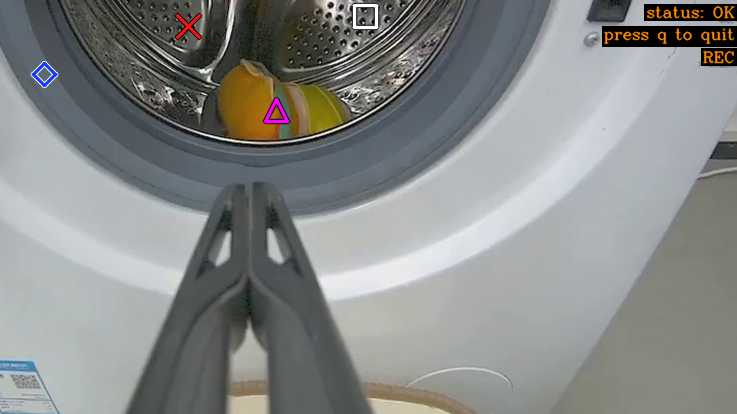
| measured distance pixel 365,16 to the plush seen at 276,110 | 11.2 centimeters |
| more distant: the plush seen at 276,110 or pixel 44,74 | The plush seen at 276,110 |
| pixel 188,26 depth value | 41.2 centimeters |
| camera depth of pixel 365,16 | 41.6 centimeters |
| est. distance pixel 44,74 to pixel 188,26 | 14.0 centimeters |
